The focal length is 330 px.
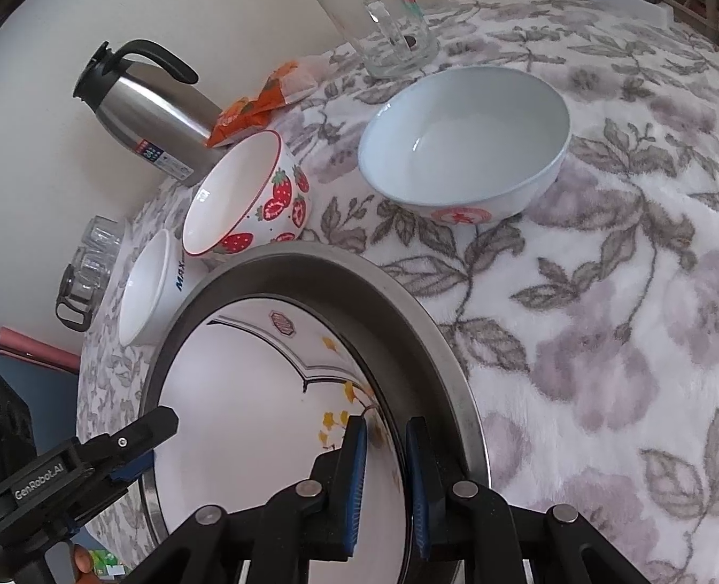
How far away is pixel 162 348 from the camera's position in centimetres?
19.2

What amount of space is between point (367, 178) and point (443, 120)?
0.074 meters

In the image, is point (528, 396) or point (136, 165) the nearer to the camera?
point (528, 396)

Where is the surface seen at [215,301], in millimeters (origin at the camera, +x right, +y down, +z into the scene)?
(-83, 3, 177)

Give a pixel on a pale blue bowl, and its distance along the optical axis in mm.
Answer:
[465, 139], 174 mm

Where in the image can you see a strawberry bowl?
[252,198]

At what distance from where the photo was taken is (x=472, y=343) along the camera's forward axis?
0.155 metres

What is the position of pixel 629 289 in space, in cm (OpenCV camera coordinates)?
(13.1, -0.7, 12.1)

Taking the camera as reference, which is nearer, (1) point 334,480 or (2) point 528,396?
(1) point 334,480

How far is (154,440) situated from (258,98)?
15.71 inches

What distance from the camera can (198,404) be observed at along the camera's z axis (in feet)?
0.584

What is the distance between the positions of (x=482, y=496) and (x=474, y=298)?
11.3cm

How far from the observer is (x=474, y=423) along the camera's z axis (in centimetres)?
9.0

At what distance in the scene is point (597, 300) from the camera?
129 mm

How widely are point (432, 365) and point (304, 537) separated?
0.065 m

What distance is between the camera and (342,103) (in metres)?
0.297

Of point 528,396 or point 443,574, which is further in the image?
point 528,396

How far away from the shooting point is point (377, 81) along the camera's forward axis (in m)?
0.287

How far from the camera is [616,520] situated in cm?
8.5

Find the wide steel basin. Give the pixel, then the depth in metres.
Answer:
(428,337), 0.106 metres
